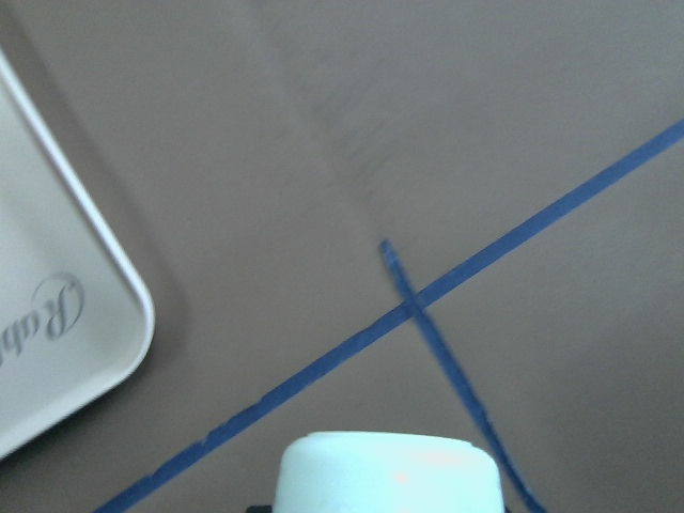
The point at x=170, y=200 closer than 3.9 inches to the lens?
No
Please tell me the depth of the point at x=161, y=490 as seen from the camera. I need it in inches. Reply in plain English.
Along the camera's viewing axis, the point at x=161, y=490 is 10.5 inches out.
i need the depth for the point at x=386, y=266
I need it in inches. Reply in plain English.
The point at x=386, y=266 is at a depth of 10.4 inches.
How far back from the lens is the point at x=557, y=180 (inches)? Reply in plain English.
Judging by eye, the point at x=557, y=180 is 10.5 inches from the camera.
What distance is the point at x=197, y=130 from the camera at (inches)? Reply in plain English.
The distance between the lens and the point at x=197, y=130 is 9.7 inches.
